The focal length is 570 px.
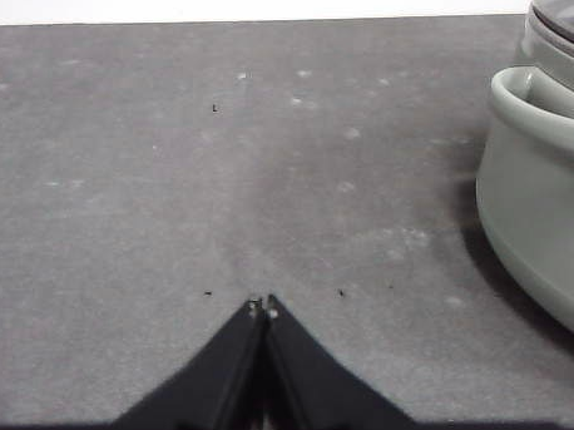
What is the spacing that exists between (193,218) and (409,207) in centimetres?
14.3

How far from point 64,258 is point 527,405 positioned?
9.96 inches

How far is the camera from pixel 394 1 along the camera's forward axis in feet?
2.492

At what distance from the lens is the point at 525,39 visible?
0.918 ft

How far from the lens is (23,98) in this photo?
20.57 inches

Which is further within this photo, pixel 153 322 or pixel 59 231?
pixel 59 231

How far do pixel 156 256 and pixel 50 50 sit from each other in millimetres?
419

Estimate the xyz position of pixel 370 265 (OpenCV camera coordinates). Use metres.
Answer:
(0.048, 0.029, 0.332)

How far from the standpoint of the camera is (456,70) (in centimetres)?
59.0

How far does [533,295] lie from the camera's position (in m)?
0.285

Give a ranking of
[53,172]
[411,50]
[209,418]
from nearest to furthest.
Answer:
[209,418], [53,172], [411,50]

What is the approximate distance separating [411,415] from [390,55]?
467 millimetres

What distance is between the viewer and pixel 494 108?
9.24 inches

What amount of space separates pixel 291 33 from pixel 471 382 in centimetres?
53.5

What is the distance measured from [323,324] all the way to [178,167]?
18.6cm

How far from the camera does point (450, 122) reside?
1.608ft

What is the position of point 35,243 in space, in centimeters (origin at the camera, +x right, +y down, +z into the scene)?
(-15.3, 1.8, 34.1)

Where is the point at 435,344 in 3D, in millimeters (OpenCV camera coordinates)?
(72, 63, 284)

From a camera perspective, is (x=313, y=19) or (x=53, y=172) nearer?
(x=53, y=172)

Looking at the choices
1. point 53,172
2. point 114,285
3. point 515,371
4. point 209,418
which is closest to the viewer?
point 209,418

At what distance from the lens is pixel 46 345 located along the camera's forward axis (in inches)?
10.90

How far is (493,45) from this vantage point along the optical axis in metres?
0.653

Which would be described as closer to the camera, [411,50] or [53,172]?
[53,172]
